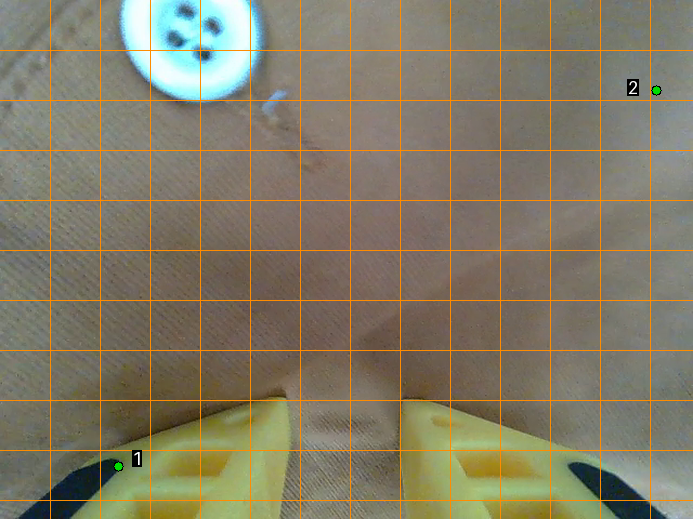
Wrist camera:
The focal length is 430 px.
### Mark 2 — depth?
approx. 0.088 m

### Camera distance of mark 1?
approx. 0.063 m

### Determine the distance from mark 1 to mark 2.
approx. 0.122 m

